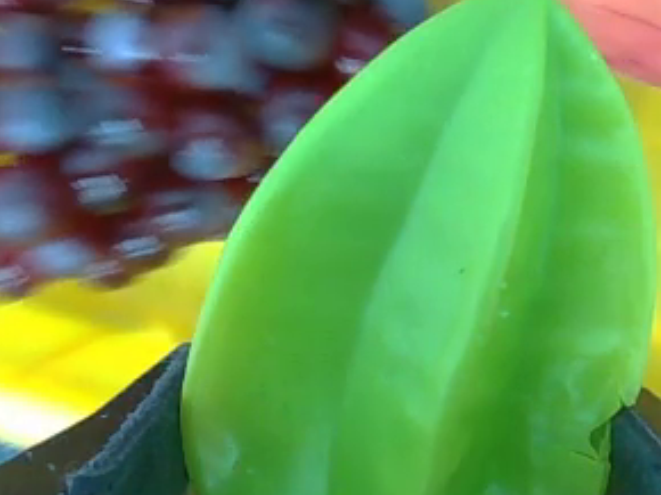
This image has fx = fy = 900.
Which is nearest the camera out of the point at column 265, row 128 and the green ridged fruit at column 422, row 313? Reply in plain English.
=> The green ridged fruit at column 422, row 313 is closer.
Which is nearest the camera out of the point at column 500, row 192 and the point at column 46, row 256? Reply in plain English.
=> The point at column 500, row 192 is closer.
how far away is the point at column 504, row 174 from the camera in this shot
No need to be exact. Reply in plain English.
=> About 4 in.
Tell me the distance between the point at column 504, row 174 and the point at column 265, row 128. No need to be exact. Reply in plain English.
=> Roughly 5 in.
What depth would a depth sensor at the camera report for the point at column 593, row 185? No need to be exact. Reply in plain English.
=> 4 in.
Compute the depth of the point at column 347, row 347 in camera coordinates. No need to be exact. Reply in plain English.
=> Roughly 4 in.
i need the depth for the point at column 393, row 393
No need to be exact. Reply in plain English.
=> About 4 in.
